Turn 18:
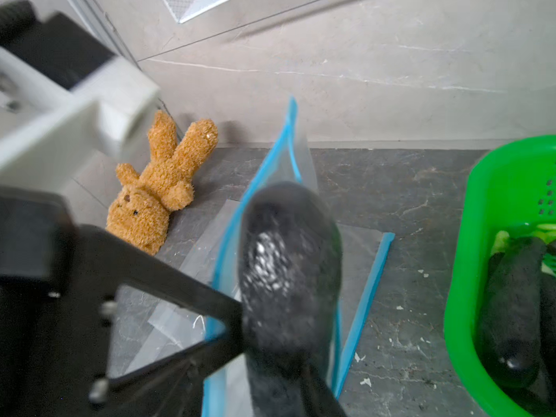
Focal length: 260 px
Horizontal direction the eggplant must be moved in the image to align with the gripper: left.
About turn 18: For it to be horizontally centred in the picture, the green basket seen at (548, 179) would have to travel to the left.
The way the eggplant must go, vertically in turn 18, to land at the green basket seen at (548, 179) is up.
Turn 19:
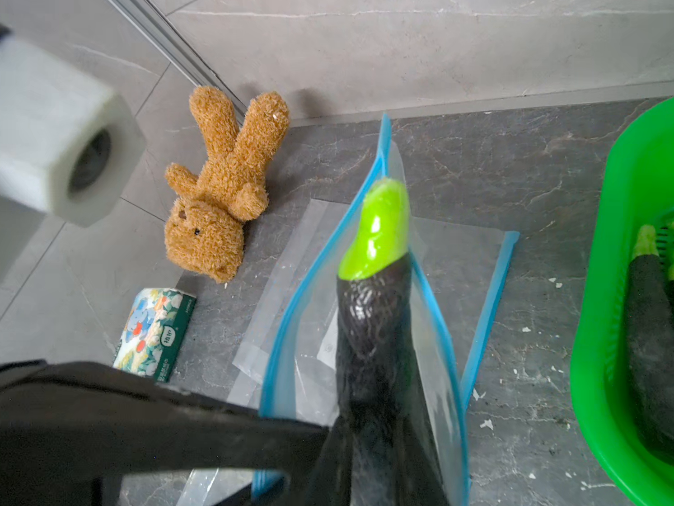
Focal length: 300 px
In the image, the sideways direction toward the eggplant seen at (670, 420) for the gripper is right.
